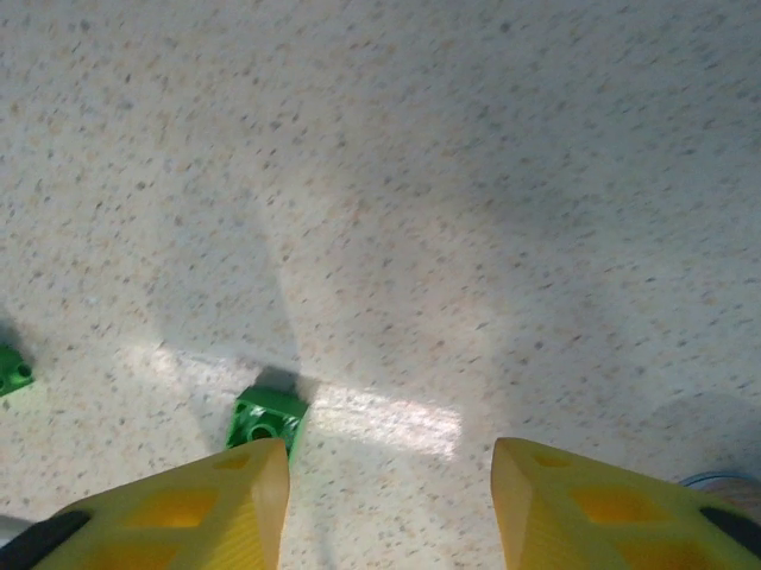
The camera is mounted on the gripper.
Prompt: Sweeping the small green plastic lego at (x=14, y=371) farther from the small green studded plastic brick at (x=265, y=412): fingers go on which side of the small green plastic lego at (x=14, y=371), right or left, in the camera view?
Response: right

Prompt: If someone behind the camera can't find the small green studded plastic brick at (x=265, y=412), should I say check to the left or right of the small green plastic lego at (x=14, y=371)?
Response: right

